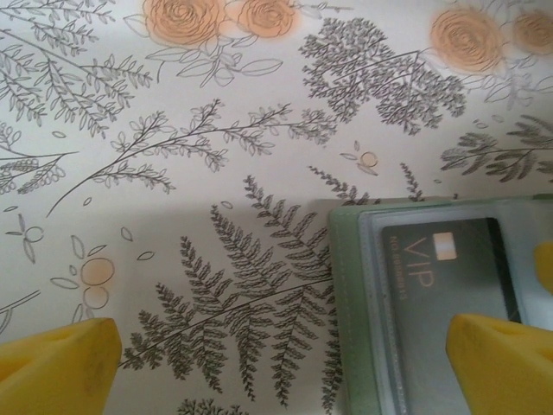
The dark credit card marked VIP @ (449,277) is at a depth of 0.135 m.
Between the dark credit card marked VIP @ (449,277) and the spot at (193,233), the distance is 0.106 m.
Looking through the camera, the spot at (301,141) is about 0.155 m away.
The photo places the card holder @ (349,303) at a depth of 0.133 m.
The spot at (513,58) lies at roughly 0.176 m from the camera.
